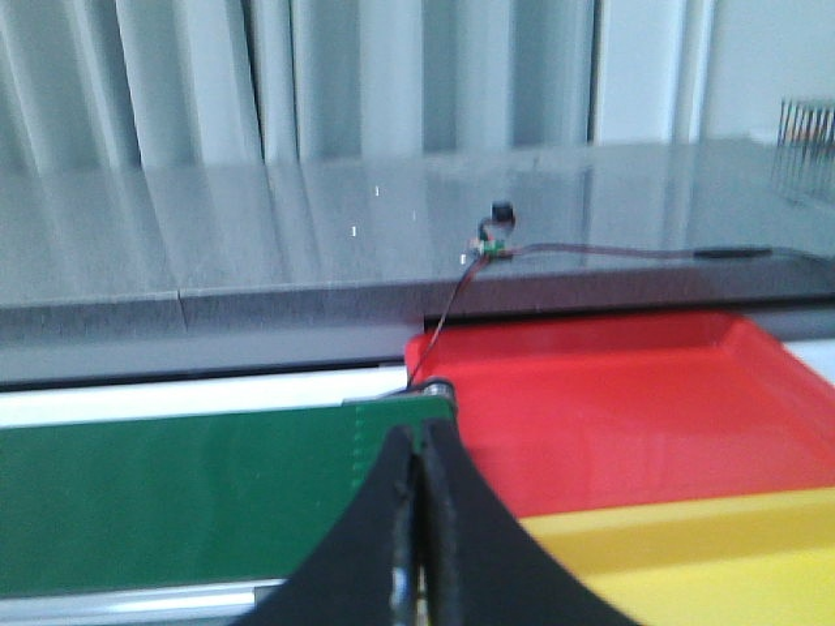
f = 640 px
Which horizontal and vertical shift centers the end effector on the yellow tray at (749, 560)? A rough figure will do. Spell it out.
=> right by twenty centimetres, down by twenty-one centimetres
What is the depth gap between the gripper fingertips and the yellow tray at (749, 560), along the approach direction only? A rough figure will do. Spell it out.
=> twenty-one centimetres
